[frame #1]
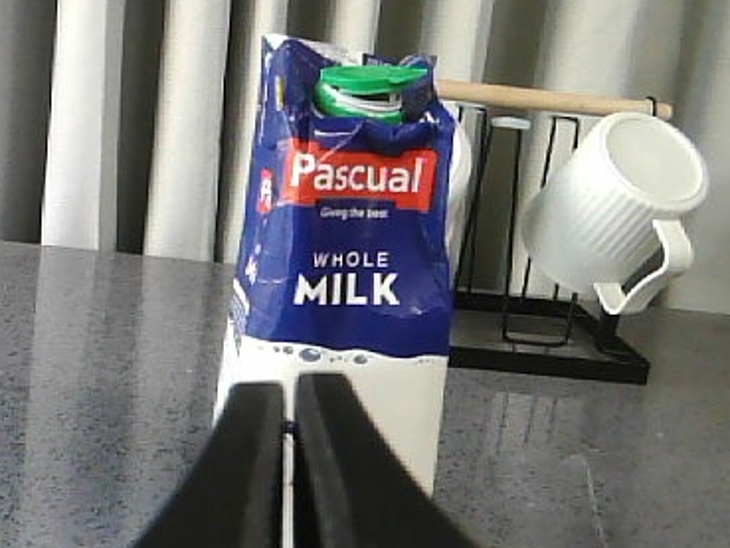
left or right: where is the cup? right
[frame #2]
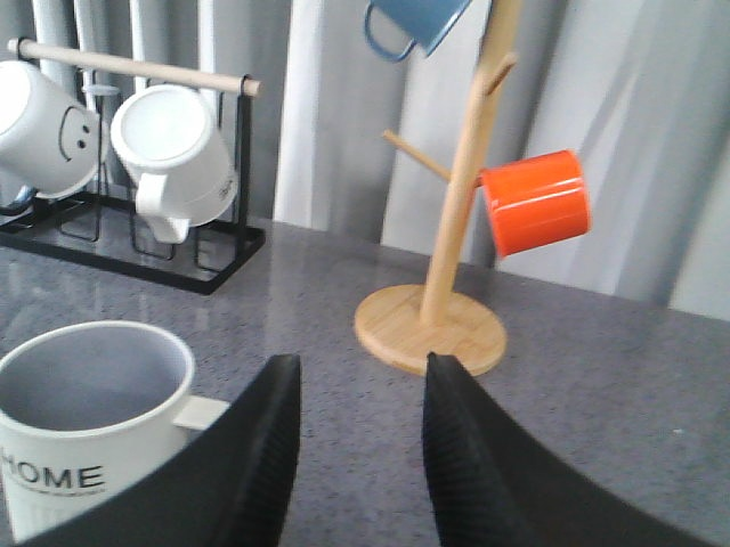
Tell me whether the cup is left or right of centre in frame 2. left
